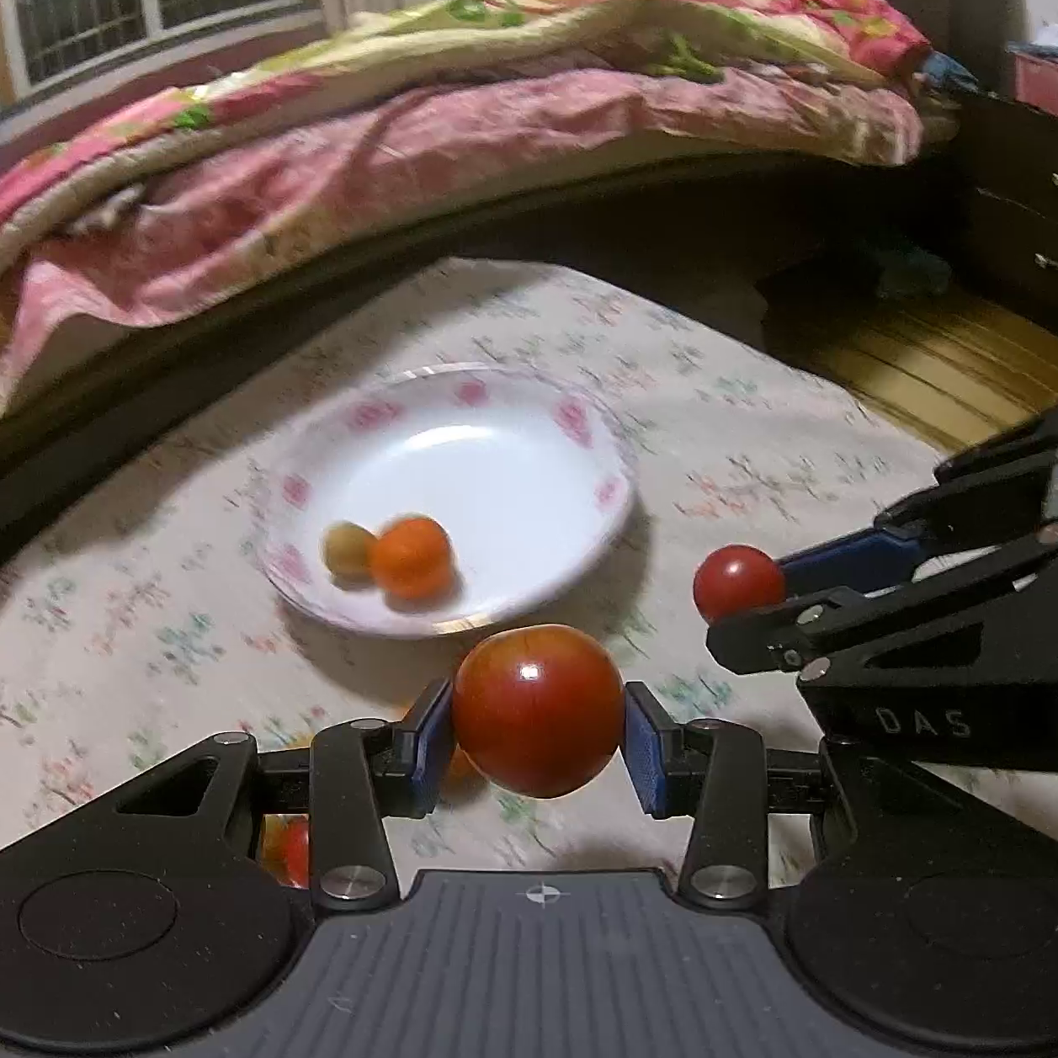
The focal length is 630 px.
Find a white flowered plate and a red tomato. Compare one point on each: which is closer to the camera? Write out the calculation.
White flowered plate: at (513, 459), depth ≈ 33.2 cm
Red tomato: at (536, 705), depth ≈ 12.9 cm
Compare the depths: 12.9 < 33.2
Closer to the camera: red tomato
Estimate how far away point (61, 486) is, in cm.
33.5
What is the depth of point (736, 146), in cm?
57.4
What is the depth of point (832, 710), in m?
0.111
